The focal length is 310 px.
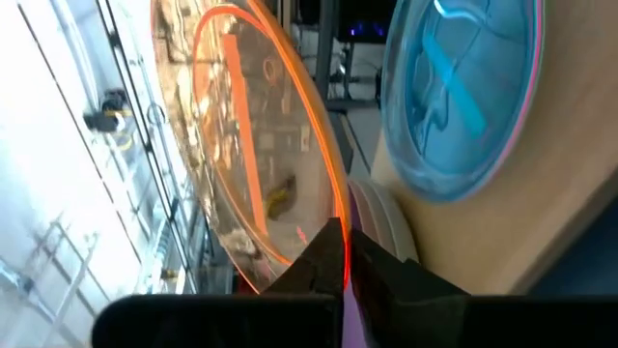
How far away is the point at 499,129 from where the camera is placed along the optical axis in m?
0.16

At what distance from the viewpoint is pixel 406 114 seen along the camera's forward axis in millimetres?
249

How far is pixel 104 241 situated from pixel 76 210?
53.8 cm

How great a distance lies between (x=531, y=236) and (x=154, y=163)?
4.31m

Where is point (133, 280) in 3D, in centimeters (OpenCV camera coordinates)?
(-223.0, 132.4, 393.1)

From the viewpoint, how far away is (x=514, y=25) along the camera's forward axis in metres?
0.14

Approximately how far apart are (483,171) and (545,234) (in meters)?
0.04

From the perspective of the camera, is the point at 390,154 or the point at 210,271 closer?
the point at 390,154

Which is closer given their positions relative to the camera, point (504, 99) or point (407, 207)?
point (504, 99)

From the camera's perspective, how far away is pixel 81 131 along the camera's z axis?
125.89 inches

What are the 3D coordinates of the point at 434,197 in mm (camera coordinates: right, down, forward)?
(79, 14, 198)

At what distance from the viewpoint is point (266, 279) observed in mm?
176

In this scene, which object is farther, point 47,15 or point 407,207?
point 47,15

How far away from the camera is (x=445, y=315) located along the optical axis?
0.133 feet

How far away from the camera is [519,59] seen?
0.461 ft

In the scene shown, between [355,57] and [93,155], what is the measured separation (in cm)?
290.6

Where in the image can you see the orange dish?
(257, 145)

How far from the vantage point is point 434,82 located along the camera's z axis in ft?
0.71
